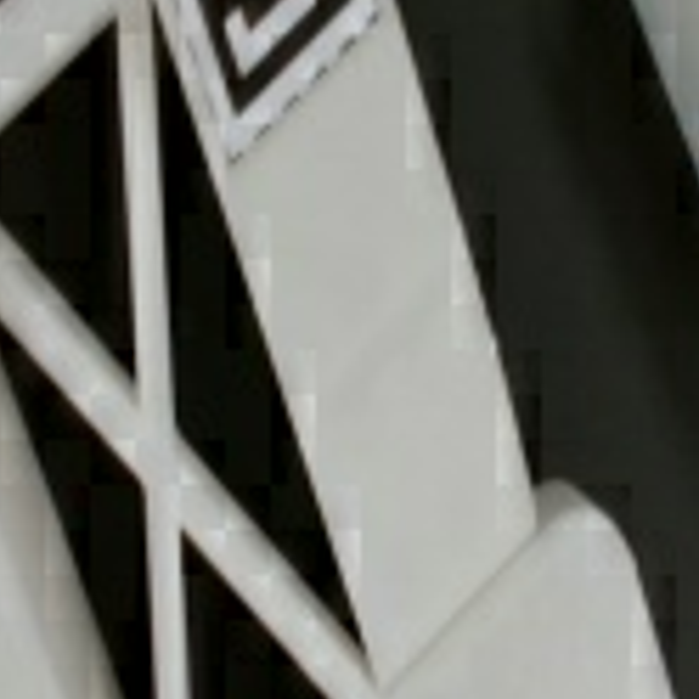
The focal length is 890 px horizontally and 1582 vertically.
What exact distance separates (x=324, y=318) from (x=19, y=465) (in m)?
0.052

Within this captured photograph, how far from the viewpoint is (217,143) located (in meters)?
0.127

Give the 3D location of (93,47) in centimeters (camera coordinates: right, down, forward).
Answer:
(-4.4, -2.9, 15.1)

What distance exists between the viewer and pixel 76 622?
14.2 cm

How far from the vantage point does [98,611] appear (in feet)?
0.516

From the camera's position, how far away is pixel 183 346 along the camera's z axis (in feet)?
0.514

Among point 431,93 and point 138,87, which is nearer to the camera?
point 138,87

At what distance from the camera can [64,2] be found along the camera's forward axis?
0.427ft

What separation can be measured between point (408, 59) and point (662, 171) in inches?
2.49

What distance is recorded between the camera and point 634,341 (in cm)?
17.0

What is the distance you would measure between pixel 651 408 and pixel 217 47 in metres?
0.094

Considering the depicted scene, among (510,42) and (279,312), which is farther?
(510,42)

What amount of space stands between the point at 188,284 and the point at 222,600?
33mm

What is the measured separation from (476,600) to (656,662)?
32 millimetres

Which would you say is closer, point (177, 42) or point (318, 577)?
point (177, 42)

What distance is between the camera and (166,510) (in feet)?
0.451

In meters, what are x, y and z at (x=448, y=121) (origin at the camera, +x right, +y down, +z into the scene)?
(0.018, -0.023, 0.162)

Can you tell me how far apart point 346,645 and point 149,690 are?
39mm

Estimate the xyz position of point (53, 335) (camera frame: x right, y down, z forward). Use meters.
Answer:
(-0.044, -0.001, 0.132)

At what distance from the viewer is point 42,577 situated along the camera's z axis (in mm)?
136

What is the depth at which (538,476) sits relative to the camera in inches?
6.64
